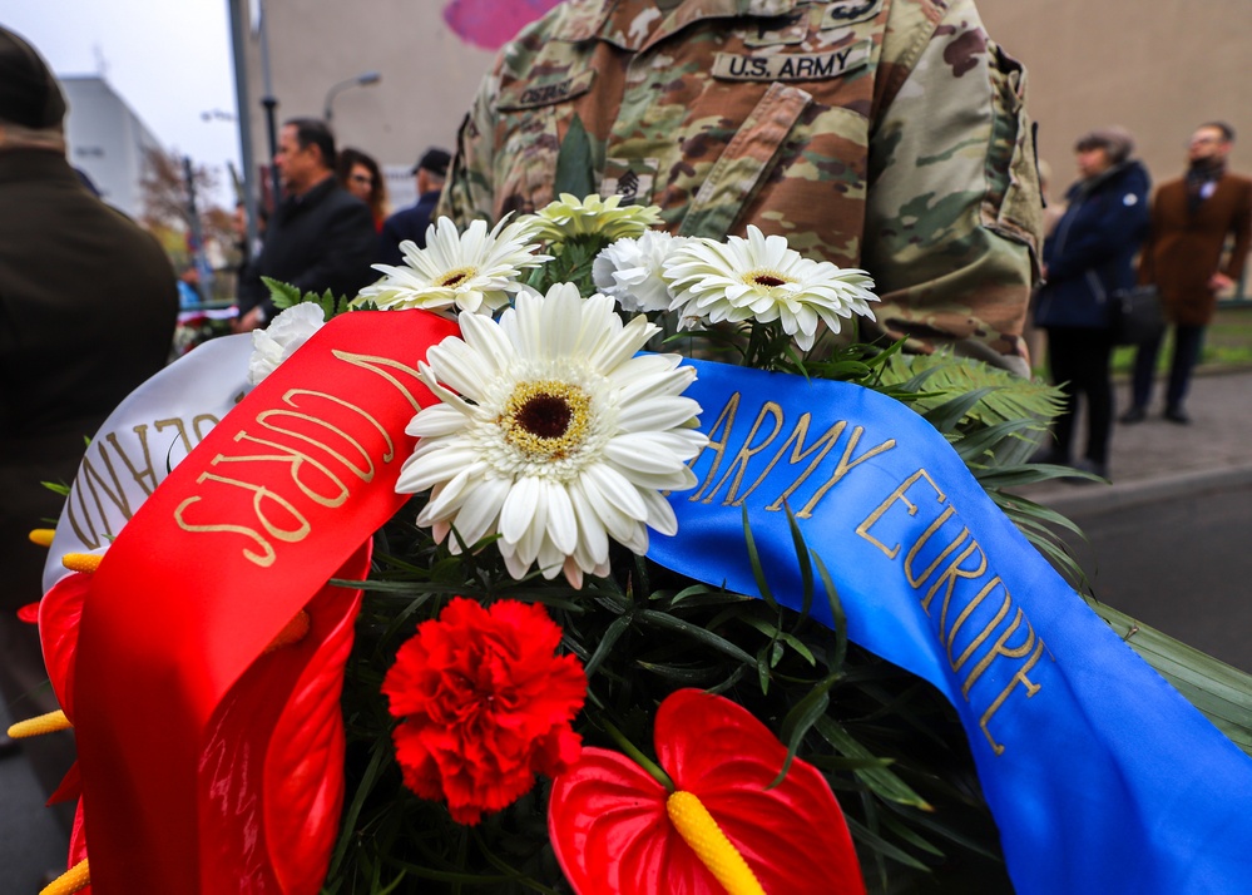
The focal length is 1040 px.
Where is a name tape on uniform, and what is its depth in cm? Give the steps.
Pixel: (791, 64)
Edge pixels: (713, 69), (869, 59)
Span in the image = √((869 - 713)² + (69 - 59)²) = 156 px
Physical span ≈ 11.8 cm
Distance from the camera = focal length × physical span / span in the image = 1040 × 11.8 / 156 = 78.7 cm
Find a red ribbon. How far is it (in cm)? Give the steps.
Pixel: (229, 582)
Edge pixels: (94, 888), (375, 316)
Span in the image = √((375 - 94)² + (888 - 316)²) = 637 px
Physical span ≈ 21.6 cm
Distance from the camera = focal length × physical span / span in the image = 1040 × 21.6 / 637 = 35.3 cm
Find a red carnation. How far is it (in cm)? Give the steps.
Pixel: (483, 705)
Edge pixels: (453, 817), (513, 602)
Span in the image = √((513 - 453)² + (817 - 602)²) = 223 px
Physical span ≈ 7.1 cm
Distance from the camera = focal length × physical span / span in the image = 1040 × 7.1 / 223 = 33.1 cm
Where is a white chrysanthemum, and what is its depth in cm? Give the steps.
Pixel: (552, 434)
Edge pixels: (396, 486), (694, 376)
Span in the image = √((694 - 396)² + (486 - 376)²) = 318 px
Physical span ≈ 11.3 cm
Distance from the camera = focal length × physical span / span in the image = 1040 × 11.3 / 318 = 37.0 cm
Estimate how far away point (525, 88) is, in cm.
92.3
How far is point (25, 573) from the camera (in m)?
1.063
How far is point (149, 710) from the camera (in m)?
0.336
